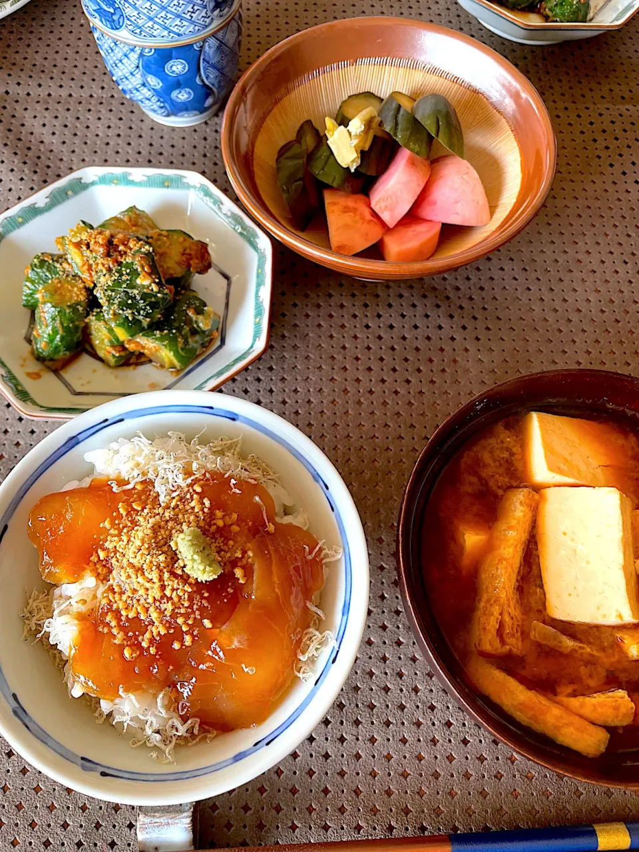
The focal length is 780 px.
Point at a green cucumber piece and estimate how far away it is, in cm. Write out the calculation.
Position in the image: (130, 287)
Edges: (124, 235), (136, 333)
Apparent size = sqrt((136 - 124)^2 + (333 - 235)^2) = 99 px
Real size: about 4.0 cm
Distance from the camera = focal length * real size / apparent size = 780 * 4.0 / 99 = 31.5 cm
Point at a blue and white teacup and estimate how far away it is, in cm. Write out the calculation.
Position in the image: (176, 73)
Edges: (112, 75), (236, 70)
Apparent size = sqrt((236 - 112)^2 + (75 - 70)^2) = 124 px
Real size: about 5.6 cm
Distance from the camera = focal length * real size / apparent size = 780 * 5.6 / 124 = 35.2 cm
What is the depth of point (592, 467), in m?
0.298
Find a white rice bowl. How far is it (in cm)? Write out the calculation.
Position in the image: (90, 592)
Edges: (120, 730), (202, 436)
Apparent size = sqrt((202 - 120)^2 + (730 - 436)^2) = 305 px
Real size: about 10.6 cm
Distance from the camera = focal length * real size / apparent size = 780 * 10.6 / 305 = 27.1 cm
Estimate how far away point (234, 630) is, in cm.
25.4
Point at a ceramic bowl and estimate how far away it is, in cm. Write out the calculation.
Position in the image: (383, 70)
Edges: (227, 106), (554, 148)
Apparent size = sqrt((554 - 227)^2 + (148 - 106)^2) = 330 px
Real size: about 14.7 cm
Distance from the camera = focal length * real size / apparent size = 780 * 14.7 / 330 = 34.7 cm
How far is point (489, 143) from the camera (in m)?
0.356
